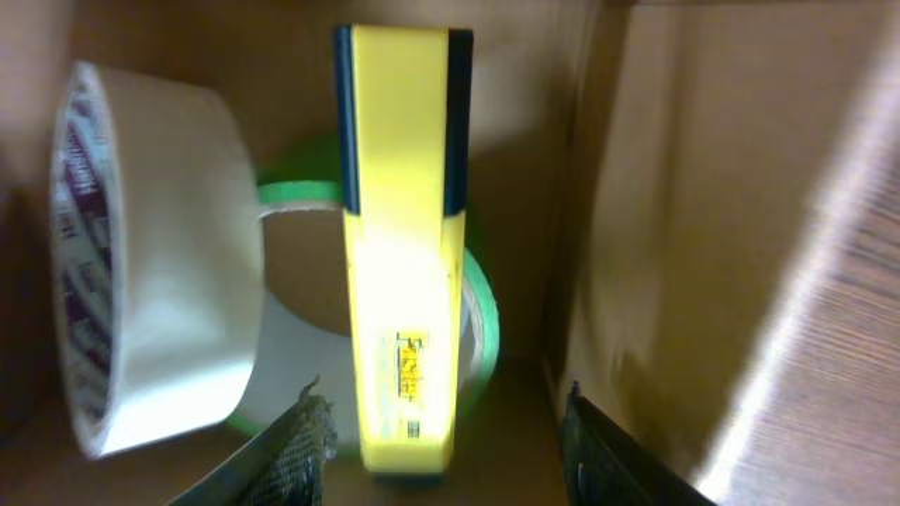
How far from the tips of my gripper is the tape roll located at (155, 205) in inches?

2.7

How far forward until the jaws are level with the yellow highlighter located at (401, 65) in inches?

0.2

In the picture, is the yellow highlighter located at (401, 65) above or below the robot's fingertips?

above

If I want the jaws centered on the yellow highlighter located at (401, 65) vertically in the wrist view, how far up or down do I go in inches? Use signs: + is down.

-2.7

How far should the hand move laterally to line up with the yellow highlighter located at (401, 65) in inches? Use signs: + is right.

-0.3

